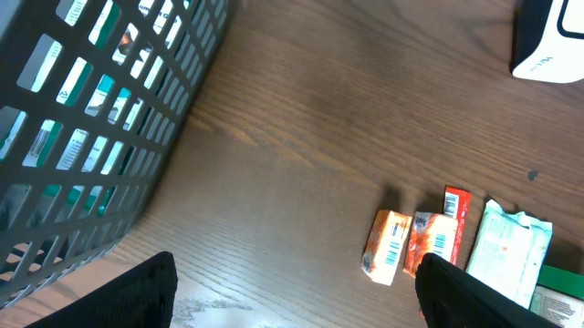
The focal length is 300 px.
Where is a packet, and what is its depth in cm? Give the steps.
Position in the image: (388, 235)
Edge pixels: (373, 281), (395, 212)
Span in the image = √((395 − 373)² + (281 − 212)²) = 72 px
True span ≈ 7.4 cm
Distance = focal length × true span / span in the image = 300 × 7.4 / 72 = 30.8 cm
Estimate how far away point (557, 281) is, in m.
0.32
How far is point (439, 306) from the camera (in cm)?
8.2
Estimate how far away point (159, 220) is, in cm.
35.7
